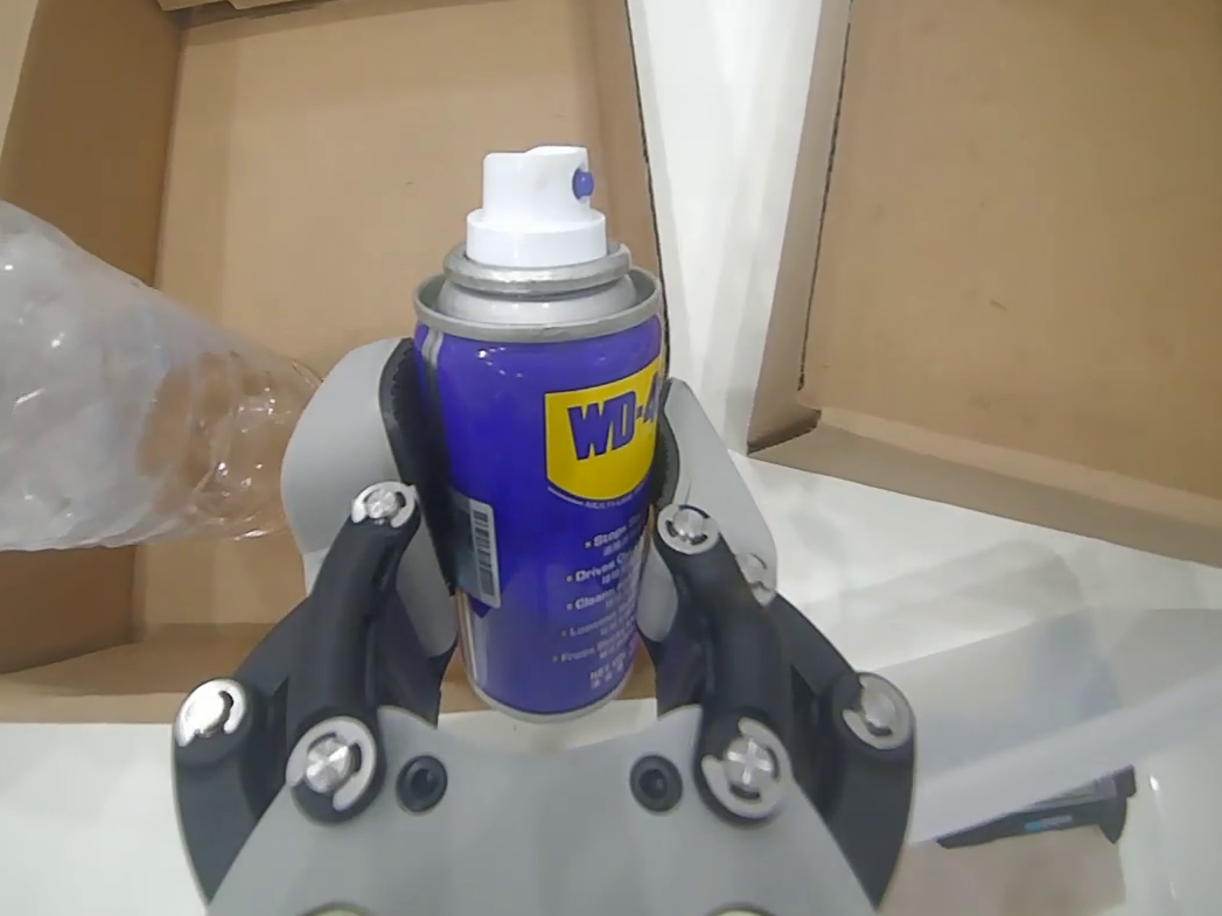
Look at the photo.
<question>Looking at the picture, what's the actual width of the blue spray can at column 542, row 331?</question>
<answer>4.1 cm, roughly.</answer>
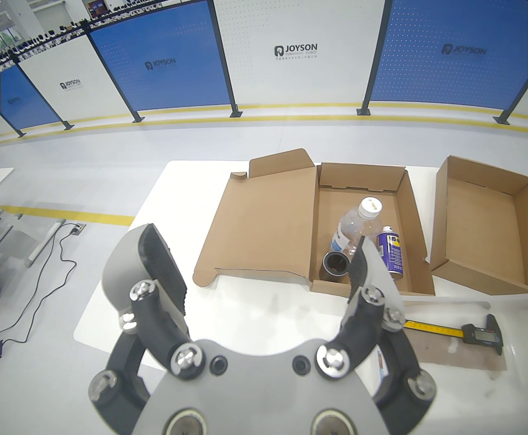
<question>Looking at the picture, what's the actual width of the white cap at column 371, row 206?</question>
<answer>2.9 cm, roughly.</answer>
